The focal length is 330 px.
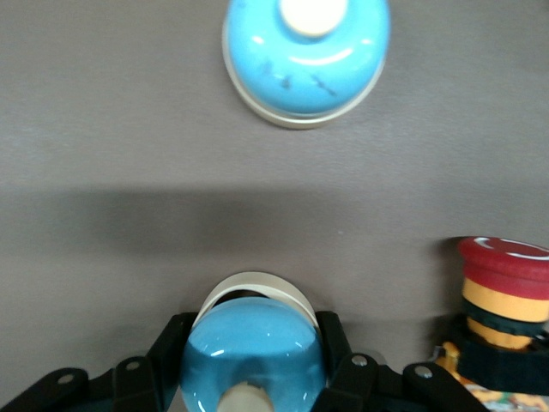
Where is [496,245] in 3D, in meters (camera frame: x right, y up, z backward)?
(0.086, -0.015, -0.129)

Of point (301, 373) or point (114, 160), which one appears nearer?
point (301, 373)

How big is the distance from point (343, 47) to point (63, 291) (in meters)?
0.154

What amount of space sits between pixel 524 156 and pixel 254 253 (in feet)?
0.412

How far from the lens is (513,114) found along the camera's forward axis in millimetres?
142

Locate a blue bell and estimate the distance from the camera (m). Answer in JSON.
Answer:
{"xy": [252, 357], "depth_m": 0.114}

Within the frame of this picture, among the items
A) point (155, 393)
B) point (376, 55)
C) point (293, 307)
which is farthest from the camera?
point (293, 307)

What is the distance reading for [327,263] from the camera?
0.485 ft

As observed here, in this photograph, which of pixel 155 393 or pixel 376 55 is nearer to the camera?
pixel 155 393

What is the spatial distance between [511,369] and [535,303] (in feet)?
0.089

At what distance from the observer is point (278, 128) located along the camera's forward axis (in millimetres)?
143

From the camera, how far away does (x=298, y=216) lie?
146 millimetres

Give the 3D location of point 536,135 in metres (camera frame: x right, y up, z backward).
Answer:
(0.113, 0.031, -0.143)

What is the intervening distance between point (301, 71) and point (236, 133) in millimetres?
44

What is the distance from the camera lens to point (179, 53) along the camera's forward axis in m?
0.139

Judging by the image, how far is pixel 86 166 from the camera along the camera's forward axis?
0.144m

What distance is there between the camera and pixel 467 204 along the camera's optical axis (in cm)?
14.5

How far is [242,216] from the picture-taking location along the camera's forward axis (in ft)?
0.479
